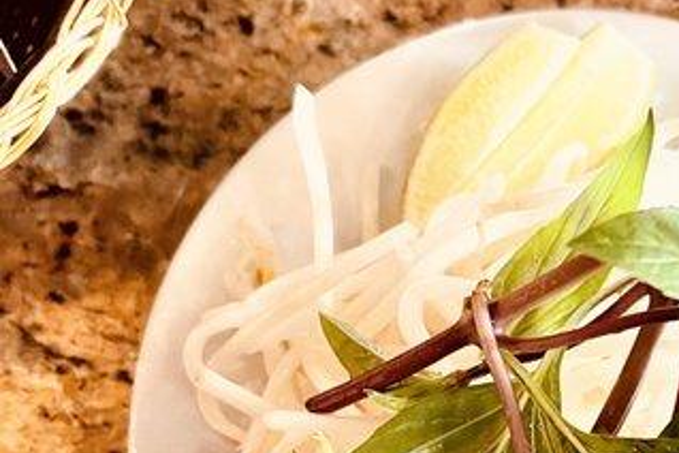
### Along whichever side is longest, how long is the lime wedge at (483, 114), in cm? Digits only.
4.8

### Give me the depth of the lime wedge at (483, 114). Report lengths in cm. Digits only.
52.9

